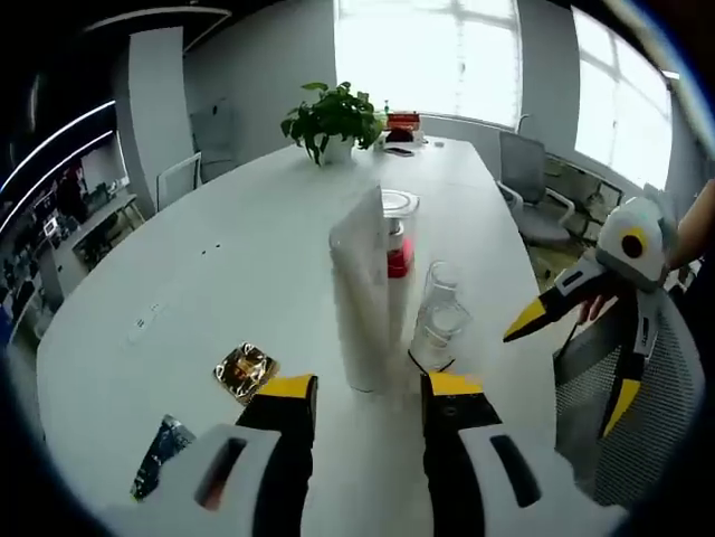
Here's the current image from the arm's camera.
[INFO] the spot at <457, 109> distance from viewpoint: 169.9 centimeters.
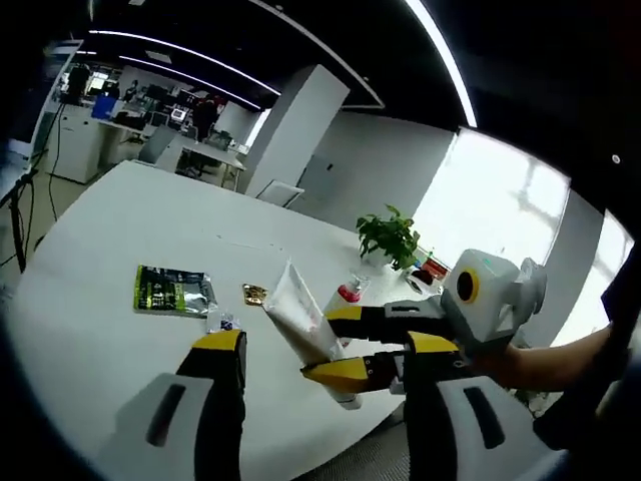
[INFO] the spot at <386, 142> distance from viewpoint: 304.2 centimeters.
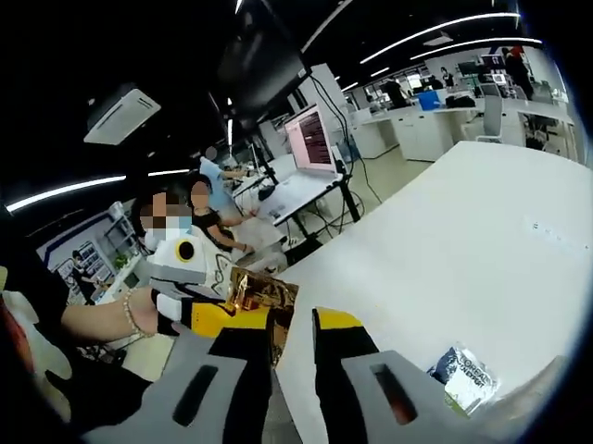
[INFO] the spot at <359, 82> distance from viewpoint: 441.0 centimeters.
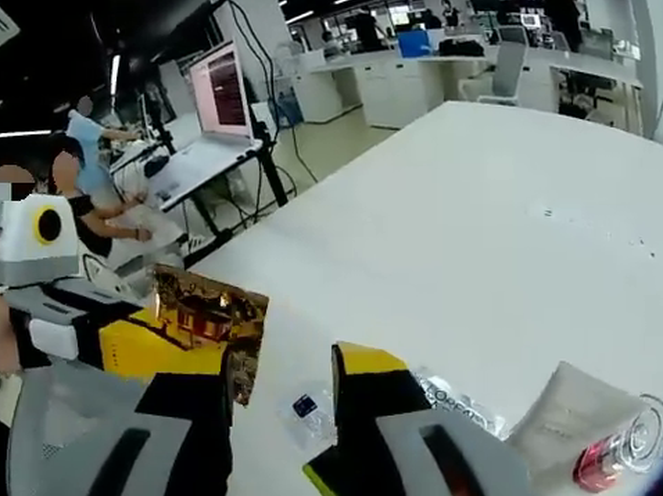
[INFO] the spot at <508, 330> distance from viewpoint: 28.7 centimeters.
